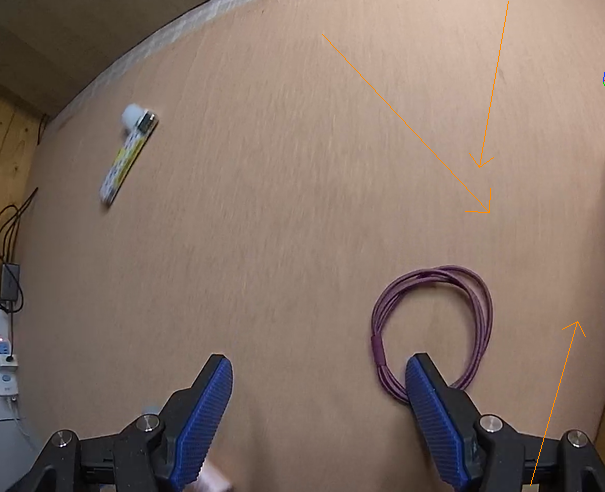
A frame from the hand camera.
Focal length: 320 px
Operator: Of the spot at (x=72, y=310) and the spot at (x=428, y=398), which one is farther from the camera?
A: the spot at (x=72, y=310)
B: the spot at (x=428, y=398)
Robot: A
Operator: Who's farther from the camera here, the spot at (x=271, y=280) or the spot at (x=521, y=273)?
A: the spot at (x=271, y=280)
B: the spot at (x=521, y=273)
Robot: A
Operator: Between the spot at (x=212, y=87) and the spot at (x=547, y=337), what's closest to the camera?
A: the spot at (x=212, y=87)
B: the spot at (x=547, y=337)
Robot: B
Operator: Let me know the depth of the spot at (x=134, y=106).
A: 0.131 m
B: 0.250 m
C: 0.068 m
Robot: B
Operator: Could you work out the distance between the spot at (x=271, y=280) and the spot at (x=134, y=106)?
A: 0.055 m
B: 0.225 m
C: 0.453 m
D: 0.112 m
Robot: B
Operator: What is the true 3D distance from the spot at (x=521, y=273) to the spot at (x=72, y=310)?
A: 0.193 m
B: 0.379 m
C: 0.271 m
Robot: B
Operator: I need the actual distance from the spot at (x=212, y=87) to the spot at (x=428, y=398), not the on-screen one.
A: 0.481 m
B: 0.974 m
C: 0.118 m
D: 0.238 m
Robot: D
